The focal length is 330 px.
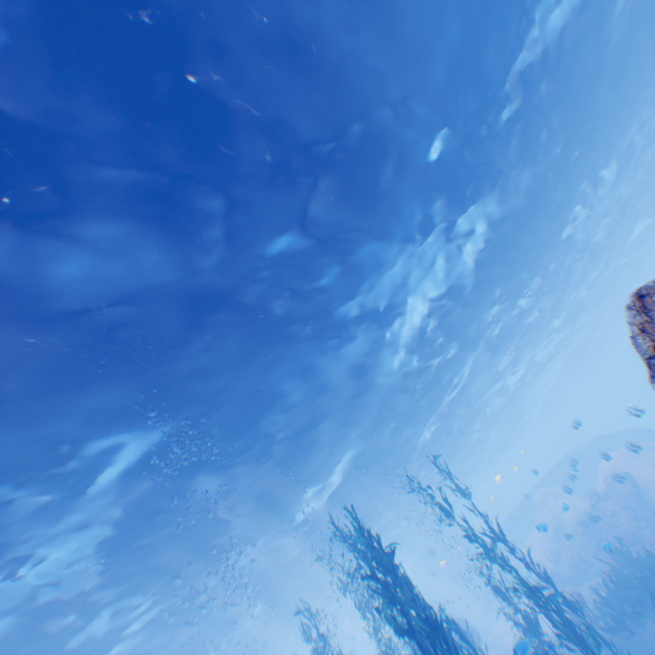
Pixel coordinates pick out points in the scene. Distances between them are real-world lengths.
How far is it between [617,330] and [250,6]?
67.4 meters

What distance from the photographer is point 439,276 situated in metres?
15.4

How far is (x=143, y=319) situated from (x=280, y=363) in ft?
16.7

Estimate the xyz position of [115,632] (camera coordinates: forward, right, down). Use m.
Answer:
(15.12, -9.81, 14.11)

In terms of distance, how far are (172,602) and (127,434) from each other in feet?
41.7

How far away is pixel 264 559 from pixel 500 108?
26065 millimetres

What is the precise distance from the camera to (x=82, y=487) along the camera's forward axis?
10078mm

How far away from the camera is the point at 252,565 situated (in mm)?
19812

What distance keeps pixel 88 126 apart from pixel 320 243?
6.20 m

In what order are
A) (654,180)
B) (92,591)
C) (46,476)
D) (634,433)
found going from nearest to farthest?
(46,476) < (92,591) < (654,180) < (634,433)

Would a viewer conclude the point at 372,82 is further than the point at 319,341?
No

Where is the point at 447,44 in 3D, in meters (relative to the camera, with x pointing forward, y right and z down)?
(9.48, 3.48, -8.20)

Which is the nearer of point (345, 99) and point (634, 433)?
point (345, 99)

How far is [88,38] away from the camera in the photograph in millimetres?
5562

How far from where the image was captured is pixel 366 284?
12766 millimetres

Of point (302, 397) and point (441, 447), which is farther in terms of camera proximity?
point (441, 447)

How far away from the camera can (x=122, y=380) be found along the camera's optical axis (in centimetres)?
903

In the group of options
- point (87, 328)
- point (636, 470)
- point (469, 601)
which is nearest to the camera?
point (87, 328)

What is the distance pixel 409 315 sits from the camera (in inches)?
617

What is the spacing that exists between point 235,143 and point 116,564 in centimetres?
1569

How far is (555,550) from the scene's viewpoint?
24859 mm

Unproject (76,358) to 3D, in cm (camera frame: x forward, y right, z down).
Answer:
(806, -619, 77)

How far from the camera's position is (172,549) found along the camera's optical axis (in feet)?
47.1
